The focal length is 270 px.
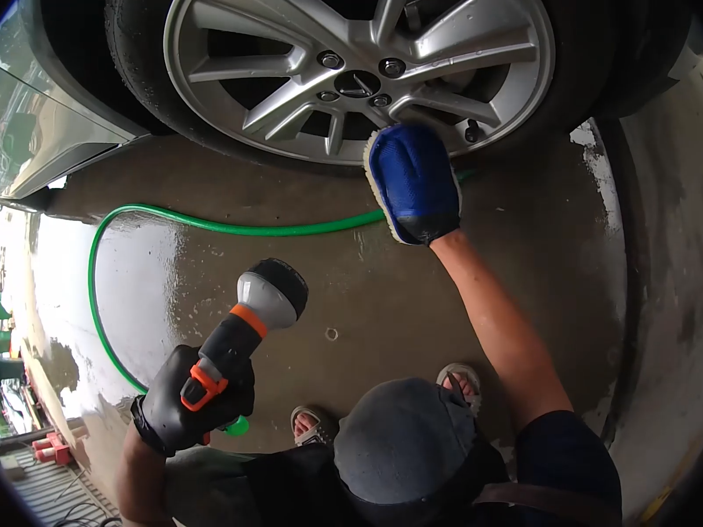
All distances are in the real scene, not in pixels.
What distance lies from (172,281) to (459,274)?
0.727 m

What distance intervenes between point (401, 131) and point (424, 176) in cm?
7.3

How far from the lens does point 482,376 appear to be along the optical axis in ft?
1.726

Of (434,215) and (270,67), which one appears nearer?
(270,67)

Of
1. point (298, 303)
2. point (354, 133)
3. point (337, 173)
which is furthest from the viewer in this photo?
point (337, 173)

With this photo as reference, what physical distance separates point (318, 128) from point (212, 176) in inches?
14.94

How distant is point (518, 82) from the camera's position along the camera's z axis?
22.6 centimetres

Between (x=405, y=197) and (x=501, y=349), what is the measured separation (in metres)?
0.278

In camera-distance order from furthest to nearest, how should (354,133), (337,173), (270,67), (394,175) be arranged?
1. (337,173)
2. (354,133)
3. (394,175)
4. (270,67)

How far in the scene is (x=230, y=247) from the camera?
62.6cm

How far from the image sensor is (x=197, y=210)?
65.5cm

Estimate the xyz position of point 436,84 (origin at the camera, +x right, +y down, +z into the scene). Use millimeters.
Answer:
(115, -236, 290)

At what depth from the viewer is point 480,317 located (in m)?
0.382

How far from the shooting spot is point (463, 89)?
1.002 feet

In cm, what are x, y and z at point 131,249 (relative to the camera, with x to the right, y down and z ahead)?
(-75.0, -3.2, 69.6)

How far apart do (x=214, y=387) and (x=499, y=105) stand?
0.450m

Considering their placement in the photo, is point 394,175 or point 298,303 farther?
point 394,175

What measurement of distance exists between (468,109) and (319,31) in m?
0.230

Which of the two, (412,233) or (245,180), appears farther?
(245,180)

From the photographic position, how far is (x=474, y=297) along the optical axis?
1.260 ft

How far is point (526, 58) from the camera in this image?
6.94 inches

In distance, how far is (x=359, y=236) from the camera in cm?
57.4

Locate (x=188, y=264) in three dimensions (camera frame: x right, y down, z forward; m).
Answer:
(-0.447, 0.011, 0.647)
